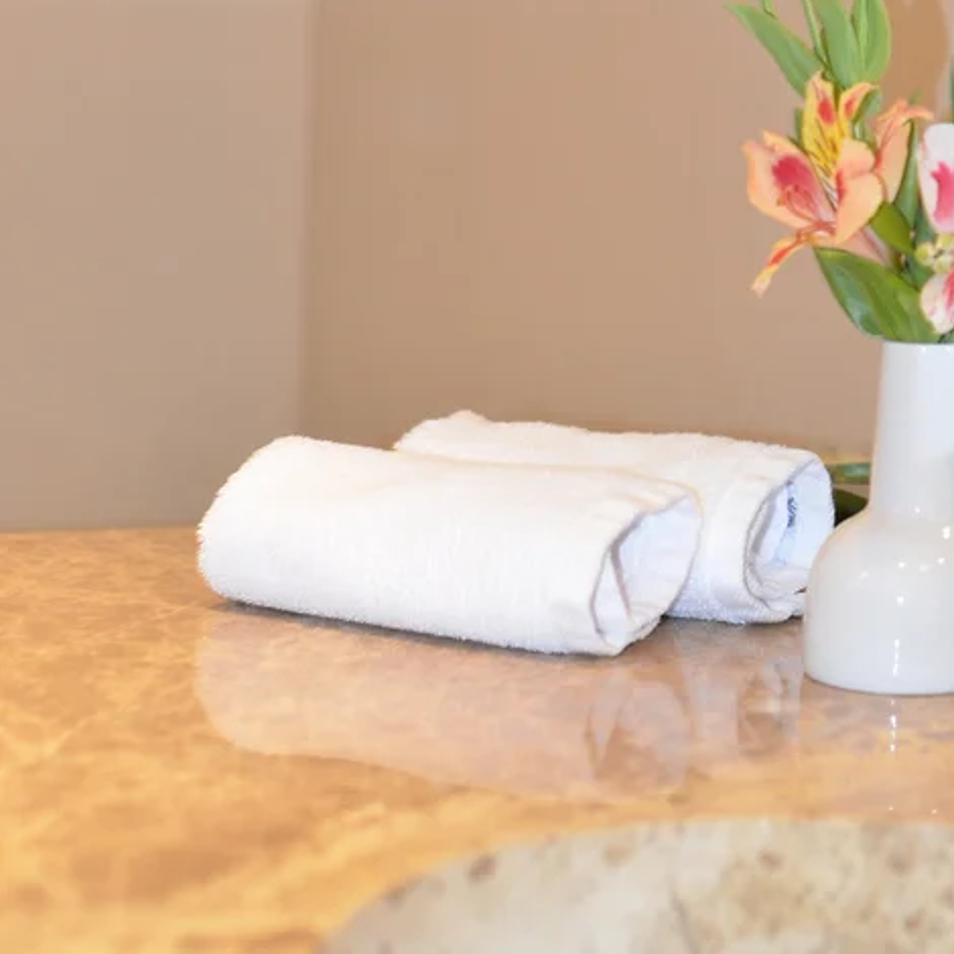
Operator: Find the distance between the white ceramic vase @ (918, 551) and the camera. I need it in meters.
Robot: roughly 0.888 meters
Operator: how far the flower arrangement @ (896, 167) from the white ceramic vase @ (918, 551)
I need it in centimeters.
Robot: roughly 12.2 centimeters
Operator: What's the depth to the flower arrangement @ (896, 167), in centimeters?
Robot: roughly 87.1 centimeters
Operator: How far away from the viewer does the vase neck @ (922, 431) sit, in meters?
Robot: roughly 0.893 meters
